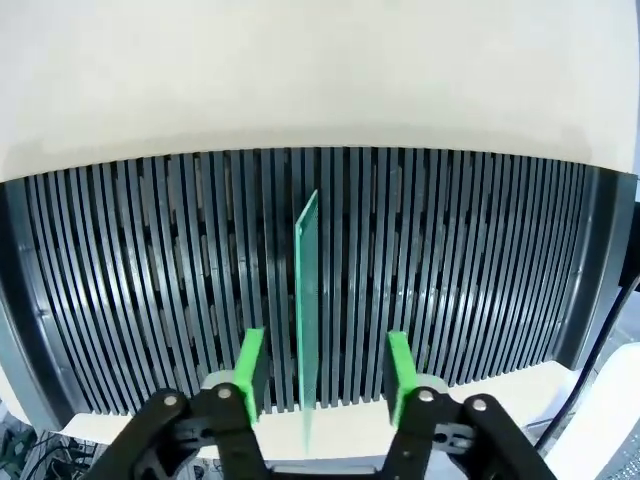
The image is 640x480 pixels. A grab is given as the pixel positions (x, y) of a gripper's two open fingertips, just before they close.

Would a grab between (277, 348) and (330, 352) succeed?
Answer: Yes

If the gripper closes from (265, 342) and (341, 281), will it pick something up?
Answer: Yes

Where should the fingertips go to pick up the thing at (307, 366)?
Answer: [[274, 307], [330, 303]]

